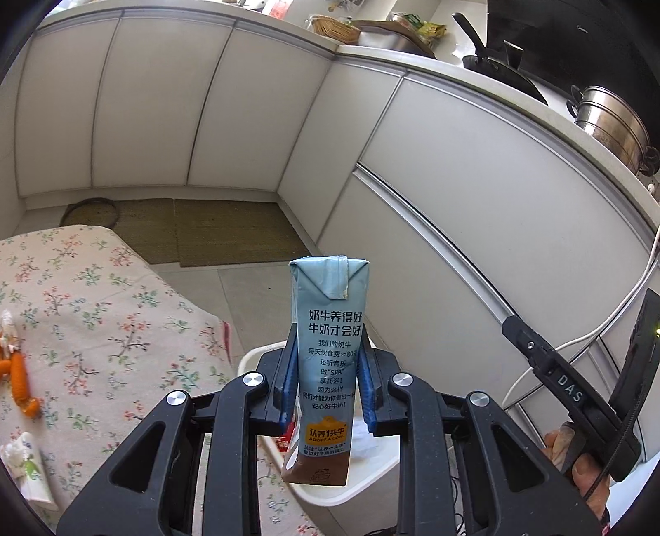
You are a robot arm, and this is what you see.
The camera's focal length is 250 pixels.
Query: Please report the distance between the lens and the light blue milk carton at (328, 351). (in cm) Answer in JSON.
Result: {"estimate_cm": 9.5}
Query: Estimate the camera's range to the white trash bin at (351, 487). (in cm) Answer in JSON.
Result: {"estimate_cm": 23.1}
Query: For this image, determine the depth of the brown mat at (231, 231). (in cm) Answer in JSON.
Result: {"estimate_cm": 88.7}
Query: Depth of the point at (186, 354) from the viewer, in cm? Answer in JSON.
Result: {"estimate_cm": 26.1}
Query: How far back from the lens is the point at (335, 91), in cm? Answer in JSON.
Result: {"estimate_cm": 74.1}
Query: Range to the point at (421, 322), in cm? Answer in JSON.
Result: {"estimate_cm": 56.9}
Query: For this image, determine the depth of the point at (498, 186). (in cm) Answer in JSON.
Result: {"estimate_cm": 40.1}
